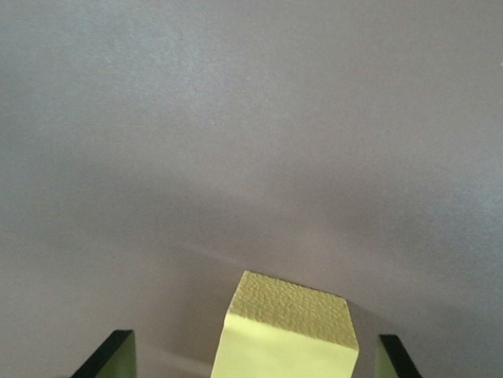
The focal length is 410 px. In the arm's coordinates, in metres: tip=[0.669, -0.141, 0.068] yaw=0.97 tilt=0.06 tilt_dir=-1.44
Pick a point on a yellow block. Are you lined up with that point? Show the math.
Yellow block: pixel (284, 372)
Spot straight below the gripper: (259, 341)
Gap right in the image: about 0.010 m
Gap up in the image: about -0.013 m
Image right, in the arm's axes = (cos(yaw), sin(yaw)) = (cos(0.97), sin(0.97)) = (0.565, 0.825)
Image up, in the arm's axes = (-sin(yaw), cos(yaw)) = (-0.825, 0.565)
Move = gap right * image right + gap up * image up = 0.010 * (0.565, 0.825) + (-0.013) * (-0.825, 0.565) = (0.016, 0.001) m
Target = tip + move = (0.669, -0.141) + (0.016, 0.001) = (0.685, -0.140) m
Distance to move = sqrt(0.016^2 + 0.001^2) = 0.016 m
Lined up (within 0.02 m)? 0.016 < 0.02, so yes
